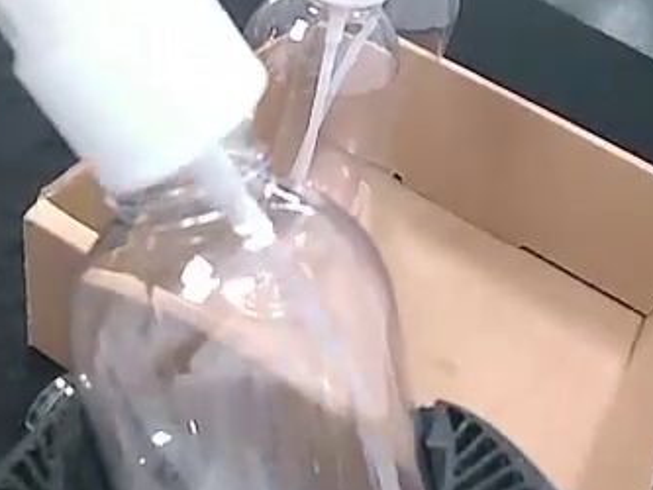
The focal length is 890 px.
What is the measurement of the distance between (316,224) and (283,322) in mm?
13

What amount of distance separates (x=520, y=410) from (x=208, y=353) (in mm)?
177

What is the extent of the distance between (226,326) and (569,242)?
0.711 feet

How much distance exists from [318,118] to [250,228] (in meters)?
0.150

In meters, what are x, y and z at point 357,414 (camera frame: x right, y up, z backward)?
(0.004, -0.021, -0.111)

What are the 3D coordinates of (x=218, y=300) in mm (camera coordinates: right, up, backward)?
(-13, -7, -105)

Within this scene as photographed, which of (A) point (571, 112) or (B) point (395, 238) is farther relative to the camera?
(A) point (571, 112)

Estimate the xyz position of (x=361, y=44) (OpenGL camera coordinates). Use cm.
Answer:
(0.9, 5.2, -23.1)

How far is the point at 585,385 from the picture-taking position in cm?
27.7

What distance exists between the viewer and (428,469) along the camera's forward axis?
0.380ft

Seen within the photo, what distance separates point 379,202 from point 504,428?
91 mm

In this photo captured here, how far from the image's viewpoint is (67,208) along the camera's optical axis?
0.217 metres

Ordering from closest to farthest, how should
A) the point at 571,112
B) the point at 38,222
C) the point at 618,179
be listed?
the point at 38,222, the point at 618,179, the point at 571,112

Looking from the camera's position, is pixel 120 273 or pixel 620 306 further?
pixel 620 306

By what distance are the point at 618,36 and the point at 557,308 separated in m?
0.185

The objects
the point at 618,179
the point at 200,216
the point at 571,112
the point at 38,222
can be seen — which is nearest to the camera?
the point at 200,216

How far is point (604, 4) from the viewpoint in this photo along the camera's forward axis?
423 mm

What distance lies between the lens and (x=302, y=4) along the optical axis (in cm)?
22.4

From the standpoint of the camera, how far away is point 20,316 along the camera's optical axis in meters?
0.242

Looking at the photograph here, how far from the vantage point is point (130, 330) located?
10.7 centimetres

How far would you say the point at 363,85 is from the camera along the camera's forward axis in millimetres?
245

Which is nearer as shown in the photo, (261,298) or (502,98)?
(261,298)

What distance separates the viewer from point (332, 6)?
221mm
